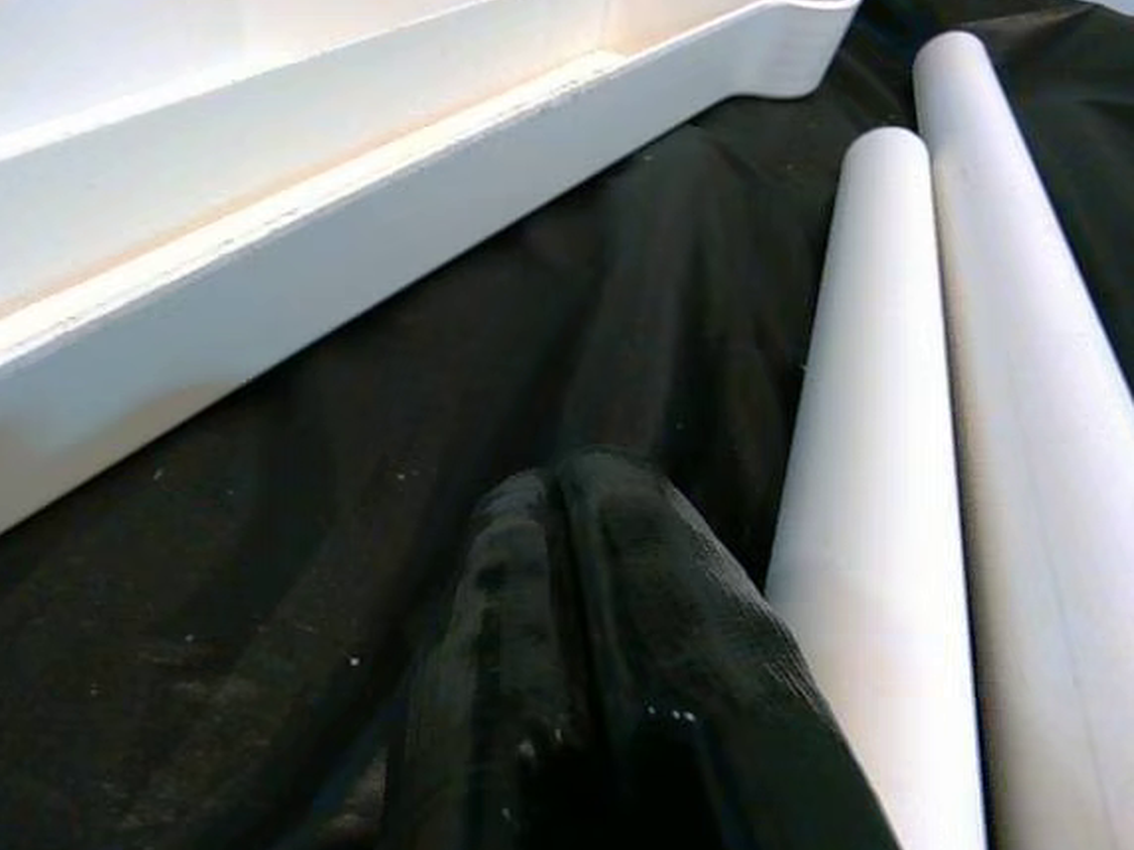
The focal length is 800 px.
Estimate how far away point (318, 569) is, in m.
0.119
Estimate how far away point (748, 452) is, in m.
0.151
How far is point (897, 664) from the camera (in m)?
0.101
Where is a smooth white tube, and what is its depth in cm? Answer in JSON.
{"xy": [867, 581], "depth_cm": 11.1}
